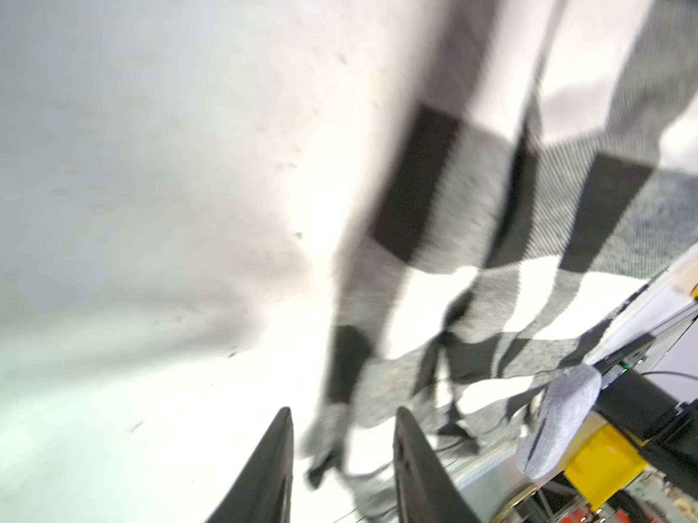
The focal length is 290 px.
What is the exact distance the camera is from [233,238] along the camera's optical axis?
82 mm

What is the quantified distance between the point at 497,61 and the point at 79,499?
0.628 ft

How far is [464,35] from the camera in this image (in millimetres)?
74

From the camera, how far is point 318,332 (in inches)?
4.63

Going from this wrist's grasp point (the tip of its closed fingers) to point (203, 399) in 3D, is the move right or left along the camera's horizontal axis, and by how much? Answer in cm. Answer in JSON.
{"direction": "left", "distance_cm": 5.3}

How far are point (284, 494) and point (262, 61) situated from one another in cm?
10.4

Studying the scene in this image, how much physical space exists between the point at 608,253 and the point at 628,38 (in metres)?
0.09

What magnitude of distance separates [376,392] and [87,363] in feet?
0.37

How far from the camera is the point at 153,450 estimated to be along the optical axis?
112 millimetres

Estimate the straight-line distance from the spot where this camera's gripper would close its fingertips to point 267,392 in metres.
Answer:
0.04

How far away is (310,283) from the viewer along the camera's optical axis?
10.3cm

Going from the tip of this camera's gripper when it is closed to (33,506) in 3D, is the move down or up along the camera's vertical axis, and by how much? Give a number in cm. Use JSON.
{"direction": "down", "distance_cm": 2.8}

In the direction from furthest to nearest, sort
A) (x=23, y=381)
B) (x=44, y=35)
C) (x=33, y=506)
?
(x=33, y=506)
(x=23, y=381)
(x=44, y=35)

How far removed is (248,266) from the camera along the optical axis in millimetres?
89

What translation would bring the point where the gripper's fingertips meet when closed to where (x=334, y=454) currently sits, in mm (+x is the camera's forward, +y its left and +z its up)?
(79, 8, -56)

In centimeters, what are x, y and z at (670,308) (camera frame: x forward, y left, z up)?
(39.2, -42.9, -5.9)

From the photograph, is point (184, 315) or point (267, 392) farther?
point (267, 392)

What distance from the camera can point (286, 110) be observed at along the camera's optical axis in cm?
7.1

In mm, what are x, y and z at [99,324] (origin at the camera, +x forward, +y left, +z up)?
(79, 67, -16)

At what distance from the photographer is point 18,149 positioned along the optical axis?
5.5cm

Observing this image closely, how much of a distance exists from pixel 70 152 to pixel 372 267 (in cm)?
8.5

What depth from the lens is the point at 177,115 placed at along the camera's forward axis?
0.06 meters

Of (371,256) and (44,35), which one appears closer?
(44,35)

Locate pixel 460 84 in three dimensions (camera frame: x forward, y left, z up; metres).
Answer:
(0.078, -0.030, 0.045)

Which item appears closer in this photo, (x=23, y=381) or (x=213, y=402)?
(x=23, y=381)

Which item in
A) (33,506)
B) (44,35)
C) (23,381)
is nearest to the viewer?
(44,35)

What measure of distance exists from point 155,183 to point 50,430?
8.1cm
